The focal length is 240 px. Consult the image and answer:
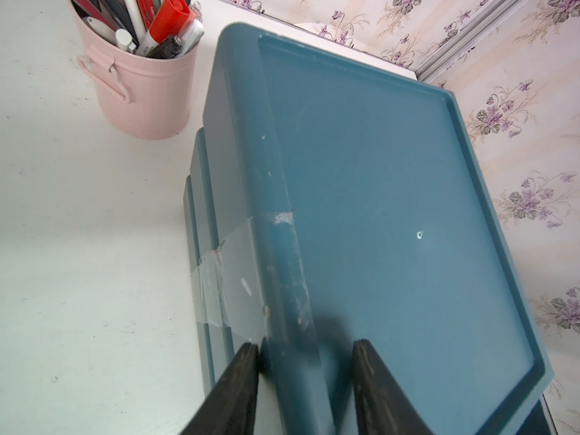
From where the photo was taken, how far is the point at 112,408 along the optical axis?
22.7cm

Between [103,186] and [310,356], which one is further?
[103,186]

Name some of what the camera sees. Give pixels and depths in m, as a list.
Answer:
- pink pen pot (143, 95): 0.234 m

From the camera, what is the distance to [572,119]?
0.47 m

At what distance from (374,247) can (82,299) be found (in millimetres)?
267

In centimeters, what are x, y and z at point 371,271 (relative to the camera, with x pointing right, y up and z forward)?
(3.9, -2.4, 11.4)

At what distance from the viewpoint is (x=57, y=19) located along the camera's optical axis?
29.4cm

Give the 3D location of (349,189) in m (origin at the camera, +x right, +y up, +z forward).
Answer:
(0.030, 0.013, 0.121)

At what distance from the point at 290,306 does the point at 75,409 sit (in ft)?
0.85

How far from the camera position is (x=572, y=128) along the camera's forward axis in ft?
1.53

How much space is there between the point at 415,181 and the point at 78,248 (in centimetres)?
30.1

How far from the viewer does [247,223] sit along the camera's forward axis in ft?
0.29

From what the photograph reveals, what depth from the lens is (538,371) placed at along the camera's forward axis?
148 millimetres

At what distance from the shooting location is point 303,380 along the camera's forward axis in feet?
0.24

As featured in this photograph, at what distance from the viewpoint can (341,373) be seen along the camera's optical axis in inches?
3.53

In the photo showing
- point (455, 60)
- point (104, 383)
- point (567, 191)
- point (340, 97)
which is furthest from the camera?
point (455, 60)

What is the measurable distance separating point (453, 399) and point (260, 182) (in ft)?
0.44

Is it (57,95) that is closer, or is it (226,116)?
(226,116)
